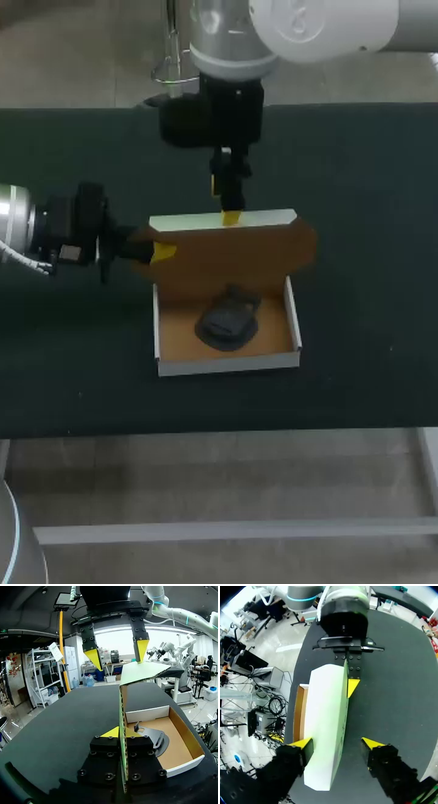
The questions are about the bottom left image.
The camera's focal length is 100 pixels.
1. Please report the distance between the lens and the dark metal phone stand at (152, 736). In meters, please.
0.171m
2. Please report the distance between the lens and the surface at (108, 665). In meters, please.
4.375m
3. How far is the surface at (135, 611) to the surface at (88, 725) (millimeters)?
323mm
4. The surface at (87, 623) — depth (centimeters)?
12.2cm
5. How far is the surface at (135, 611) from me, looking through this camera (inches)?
4.0in
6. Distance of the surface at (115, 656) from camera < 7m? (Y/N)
Y
